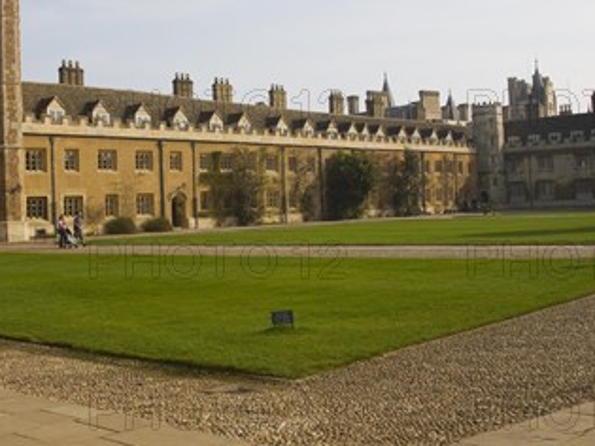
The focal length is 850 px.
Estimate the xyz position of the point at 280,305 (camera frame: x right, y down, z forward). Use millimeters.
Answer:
(-289, 1373, 14315)

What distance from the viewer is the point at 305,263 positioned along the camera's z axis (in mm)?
22453

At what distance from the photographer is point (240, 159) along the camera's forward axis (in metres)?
60.7

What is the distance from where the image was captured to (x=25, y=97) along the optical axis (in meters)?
50.7

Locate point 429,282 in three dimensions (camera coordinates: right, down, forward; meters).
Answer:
(2.60, 1.16, 16.84)

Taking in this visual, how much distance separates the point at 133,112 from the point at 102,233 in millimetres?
9243

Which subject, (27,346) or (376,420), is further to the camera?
(27,346)

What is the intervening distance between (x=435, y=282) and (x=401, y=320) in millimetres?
4806

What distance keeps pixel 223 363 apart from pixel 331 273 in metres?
10.1

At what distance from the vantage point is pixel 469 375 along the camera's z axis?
8.71 meters

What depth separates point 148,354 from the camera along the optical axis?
10.3 metres

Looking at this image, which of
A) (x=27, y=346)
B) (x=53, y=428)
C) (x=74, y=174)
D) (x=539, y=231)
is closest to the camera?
(x=53, y=428)

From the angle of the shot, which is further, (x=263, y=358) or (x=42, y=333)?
(x=42, y=333)

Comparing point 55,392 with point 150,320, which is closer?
point 55,392

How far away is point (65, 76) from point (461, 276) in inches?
1750

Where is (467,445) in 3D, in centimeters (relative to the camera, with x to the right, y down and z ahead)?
(123, 160, 626)

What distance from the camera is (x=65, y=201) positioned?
166 ft

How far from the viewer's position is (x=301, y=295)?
50.6 feet

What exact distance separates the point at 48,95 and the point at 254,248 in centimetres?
2703

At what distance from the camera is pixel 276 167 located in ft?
215

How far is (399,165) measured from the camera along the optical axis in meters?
75.4

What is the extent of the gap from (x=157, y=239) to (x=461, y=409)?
35.1 m

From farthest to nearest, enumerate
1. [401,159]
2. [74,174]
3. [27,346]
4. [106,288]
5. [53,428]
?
1. [401,159]
2. [74,174]
3. [106,288]
4. [27,346]
5. [53,428]
